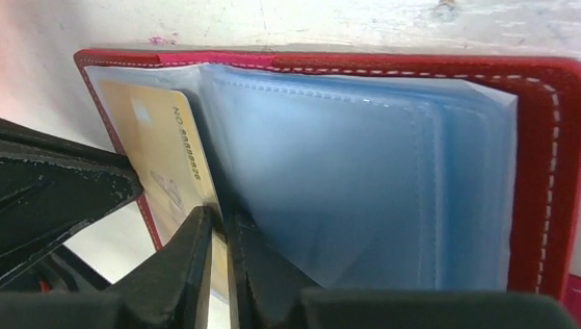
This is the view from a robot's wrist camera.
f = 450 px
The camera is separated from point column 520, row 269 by 0.09 meters.
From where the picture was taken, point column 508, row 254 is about 0.09 meters away.
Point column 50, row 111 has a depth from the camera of 0.22 meters.
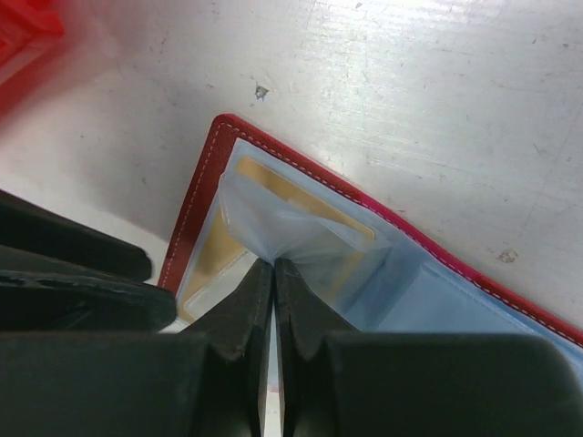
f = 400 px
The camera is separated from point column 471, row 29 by 0.10 meters.
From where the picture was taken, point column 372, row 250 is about 0.13 meters away.
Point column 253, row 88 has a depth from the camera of 0.13 meters.
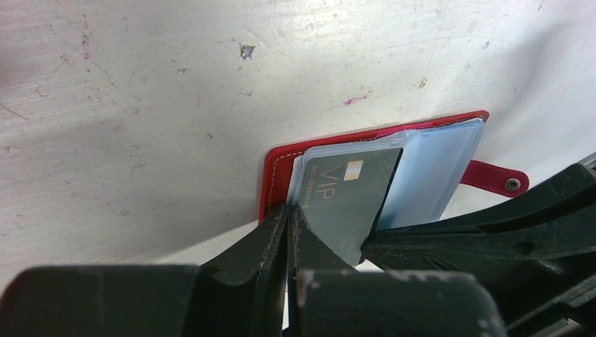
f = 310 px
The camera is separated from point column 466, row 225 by 0.18 meters.
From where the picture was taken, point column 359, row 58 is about 0.12 meters away.
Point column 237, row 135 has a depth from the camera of 0.11 meters.
